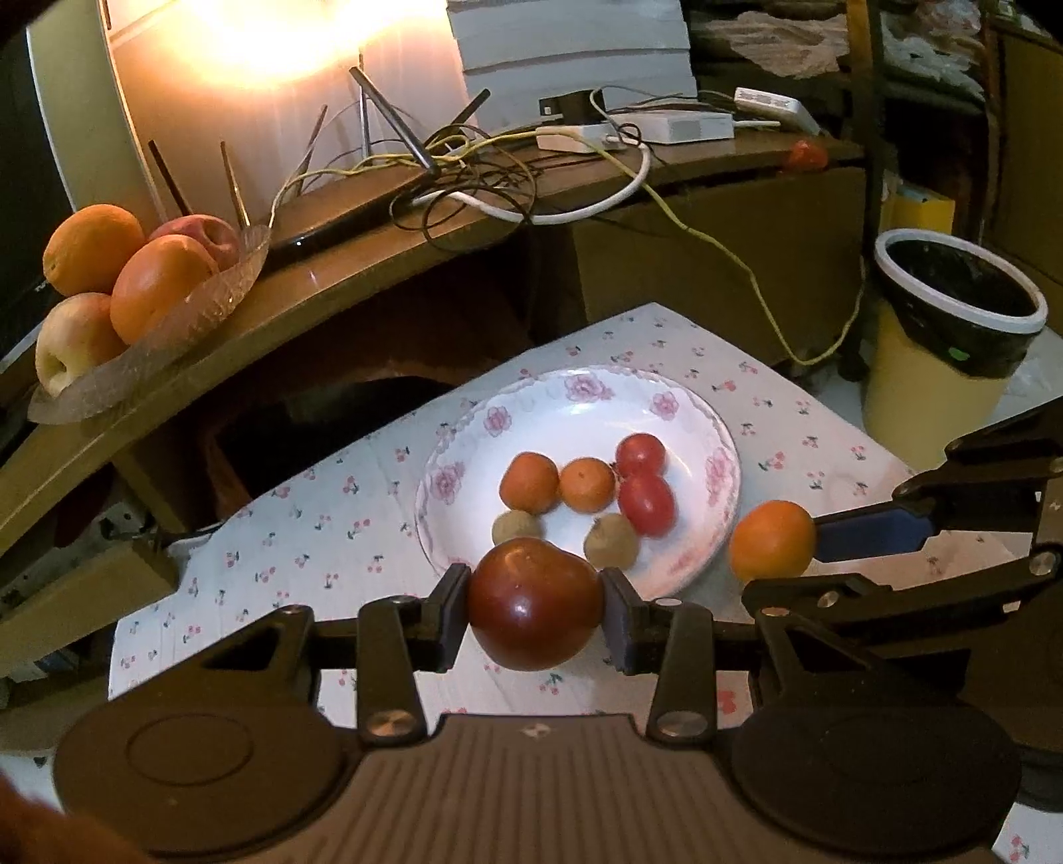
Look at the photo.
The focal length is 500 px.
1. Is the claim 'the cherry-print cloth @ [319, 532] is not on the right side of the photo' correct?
yes
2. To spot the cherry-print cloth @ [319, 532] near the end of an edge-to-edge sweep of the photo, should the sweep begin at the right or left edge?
right
